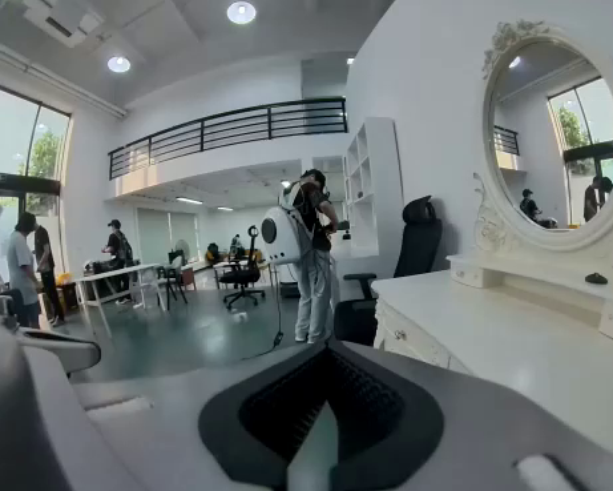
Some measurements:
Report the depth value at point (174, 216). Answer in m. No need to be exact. 5.3
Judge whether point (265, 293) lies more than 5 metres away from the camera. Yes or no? no
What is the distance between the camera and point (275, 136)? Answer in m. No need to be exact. 3.7
